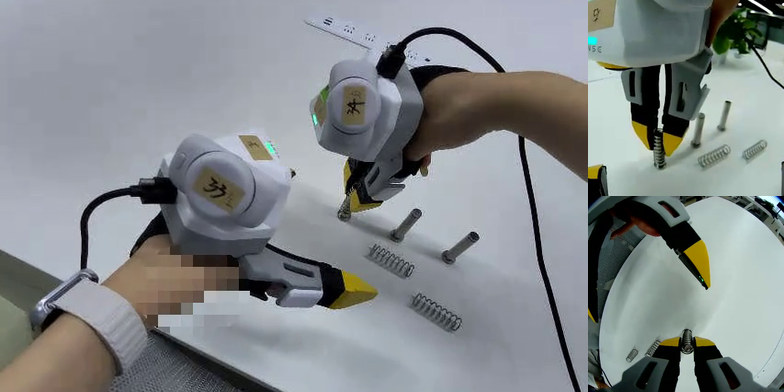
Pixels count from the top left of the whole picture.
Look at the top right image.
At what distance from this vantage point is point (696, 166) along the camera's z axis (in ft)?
0.681

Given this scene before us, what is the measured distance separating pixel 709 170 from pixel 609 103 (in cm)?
25.8

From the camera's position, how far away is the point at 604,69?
0.517 metres

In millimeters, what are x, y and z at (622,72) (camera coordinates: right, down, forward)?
(-62, -25, 143)

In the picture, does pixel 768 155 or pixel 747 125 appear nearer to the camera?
pixel 768 155

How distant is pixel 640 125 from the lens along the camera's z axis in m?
0.165

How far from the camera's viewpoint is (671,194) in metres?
0.162

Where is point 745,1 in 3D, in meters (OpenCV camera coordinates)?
(2.241, -3.671, 4.829)

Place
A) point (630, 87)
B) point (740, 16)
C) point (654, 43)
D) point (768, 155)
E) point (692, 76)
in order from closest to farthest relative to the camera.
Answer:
1. point (654, 43)
2. point (692, 76)
3. point (630, 87)
4. point (768, 155)
5. point (740, 16)

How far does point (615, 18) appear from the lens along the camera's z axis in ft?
0.169

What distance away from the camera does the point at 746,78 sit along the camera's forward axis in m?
0.594

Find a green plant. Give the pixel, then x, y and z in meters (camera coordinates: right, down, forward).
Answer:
(738, 33), at (0.223, -0.275, 0.597)

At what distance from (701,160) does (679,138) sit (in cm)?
7.8

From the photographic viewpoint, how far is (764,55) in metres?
1.258

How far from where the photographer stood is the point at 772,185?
17.4 centimetres

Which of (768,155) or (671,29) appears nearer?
(671,29)

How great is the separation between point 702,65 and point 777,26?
5894mm

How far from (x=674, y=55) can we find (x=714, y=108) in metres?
0.300
